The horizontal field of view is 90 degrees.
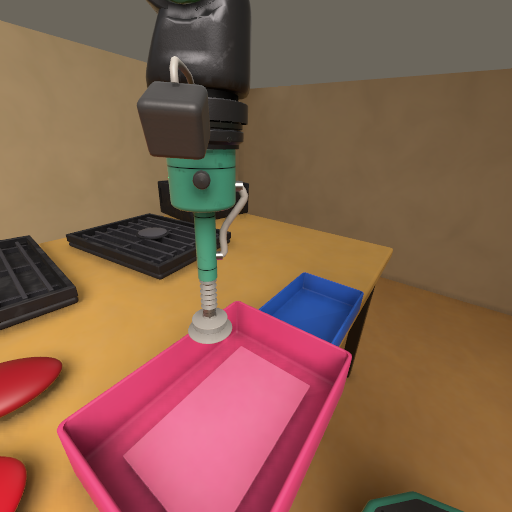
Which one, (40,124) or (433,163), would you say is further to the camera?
(433,163)

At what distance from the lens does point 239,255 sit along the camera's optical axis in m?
1.004

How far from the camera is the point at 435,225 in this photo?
2171mm

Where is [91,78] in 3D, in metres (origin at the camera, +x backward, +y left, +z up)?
(-1.704, 1.099, 1.186)

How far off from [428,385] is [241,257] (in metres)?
1.314

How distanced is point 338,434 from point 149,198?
7.197 ft

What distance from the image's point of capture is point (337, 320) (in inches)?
25.68

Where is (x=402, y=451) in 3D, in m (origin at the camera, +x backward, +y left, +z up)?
(-1.104, -0.634, -0.846)

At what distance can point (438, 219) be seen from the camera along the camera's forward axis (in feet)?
7.040

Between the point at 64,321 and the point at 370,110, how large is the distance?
2551 millimetres

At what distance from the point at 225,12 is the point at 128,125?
2.255 meters

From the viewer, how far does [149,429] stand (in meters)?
0.389

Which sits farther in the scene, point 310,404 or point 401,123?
point 401,123

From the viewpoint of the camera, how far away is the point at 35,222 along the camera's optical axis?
1671 millimetres

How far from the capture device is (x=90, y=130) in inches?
70.10

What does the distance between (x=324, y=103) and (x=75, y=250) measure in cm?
238.2

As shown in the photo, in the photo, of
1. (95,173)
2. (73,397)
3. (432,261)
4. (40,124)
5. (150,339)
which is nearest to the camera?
(73,397)

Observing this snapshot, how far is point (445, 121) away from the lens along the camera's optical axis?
1930 millimetres

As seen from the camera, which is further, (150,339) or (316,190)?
(316,190)

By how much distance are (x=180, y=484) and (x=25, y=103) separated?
6.783 ft

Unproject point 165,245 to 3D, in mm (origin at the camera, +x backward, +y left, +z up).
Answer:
(-945, 335, 39)

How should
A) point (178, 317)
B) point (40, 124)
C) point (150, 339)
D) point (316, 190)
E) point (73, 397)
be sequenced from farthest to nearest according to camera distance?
point (316, 190) → point (40, 124) → point (178, 317) → point (150, 339) → point (73, 397)

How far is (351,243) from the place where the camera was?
3.890 ft
